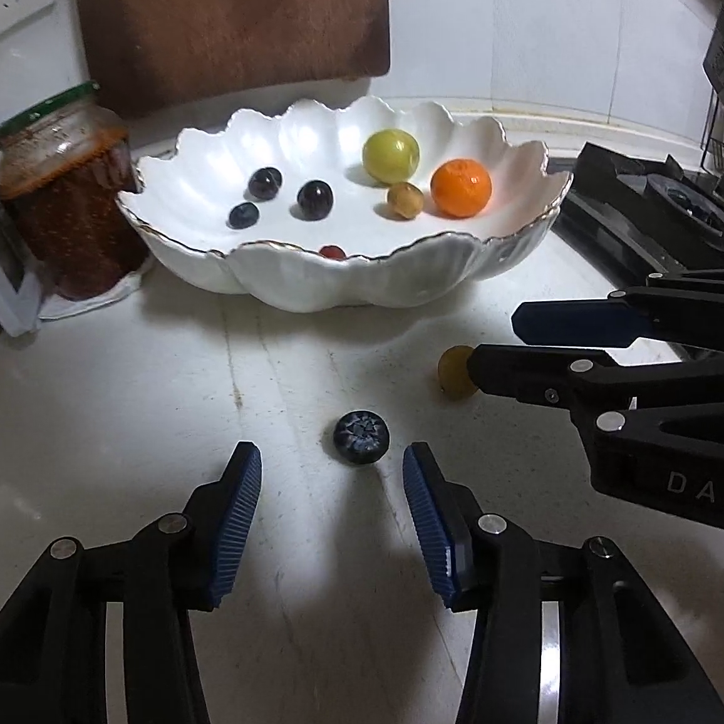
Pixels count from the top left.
Query: Depth to the loose blueberry at (x=362, y=436), please.
a. 144 millimetres
b. 208 millimetres
c. 70 millimetres
d. 100 millimetres
Result: a. 144 millimetres
Query: Do you know how wide the loose blueberry at (x=362, y=436) is?
a. 83 millimetres
b. 43 millimetres
c. 22 millimetres
Result: c. 22 millimetres
Query: If I drew a straight line from the white scalloped bowl at (x=462, y=267) to the loose blueberry at (x=362, y=436), how long would it be?
a. 78 millimetres
b. 35 millimetres
Result: a. 78 millimetres
Query: the depth at the white scalloped bowl at (x=462, y=267)?
a. 525 millimetres
b. 223 millimetres
c. 342 millimetres
d. 145 millimetres
Result: d. 145 millimetres
Query: Please report the distance between the lens and the loose longan at (x=456, y=373).
a. 159 millimetres
b. 865 millimetres
c. 492 millimetres
d. 280 millimetres
Result: a. 159 millimetres
